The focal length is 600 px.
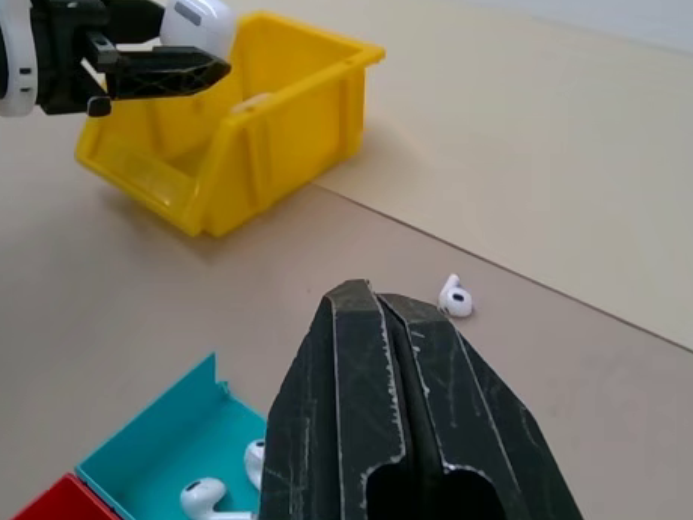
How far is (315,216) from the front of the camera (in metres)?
0.389

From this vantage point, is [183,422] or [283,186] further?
[283,186]

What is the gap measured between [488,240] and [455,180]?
0.225 ft

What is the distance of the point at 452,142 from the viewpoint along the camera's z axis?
1.518ft

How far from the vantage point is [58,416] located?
0.888ft

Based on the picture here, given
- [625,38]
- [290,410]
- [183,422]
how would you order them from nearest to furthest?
1. [290,410]
2. [183,422]
3. [625,38]

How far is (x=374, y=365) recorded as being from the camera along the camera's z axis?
0.224ft

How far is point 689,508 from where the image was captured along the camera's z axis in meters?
0.241

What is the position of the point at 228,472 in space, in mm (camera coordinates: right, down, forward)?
(-49, 89, 246)

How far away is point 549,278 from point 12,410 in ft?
0.948

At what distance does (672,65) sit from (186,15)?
46.9cm

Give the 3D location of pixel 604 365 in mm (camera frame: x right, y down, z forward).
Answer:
(128, 52, 298)

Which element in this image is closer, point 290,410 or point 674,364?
point 290,410

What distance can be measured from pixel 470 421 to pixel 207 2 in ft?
1.095

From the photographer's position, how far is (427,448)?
6.1cm

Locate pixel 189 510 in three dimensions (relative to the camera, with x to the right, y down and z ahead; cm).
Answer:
(-6.2, 9.8, 22.9)

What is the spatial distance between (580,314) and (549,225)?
0.079m

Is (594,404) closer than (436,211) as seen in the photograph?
Yes

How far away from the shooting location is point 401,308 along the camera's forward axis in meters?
0.081

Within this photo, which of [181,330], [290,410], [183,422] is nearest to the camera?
[290,410]

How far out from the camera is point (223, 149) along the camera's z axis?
13.06 inches

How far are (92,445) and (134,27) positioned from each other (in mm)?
231

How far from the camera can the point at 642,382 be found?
289 mm
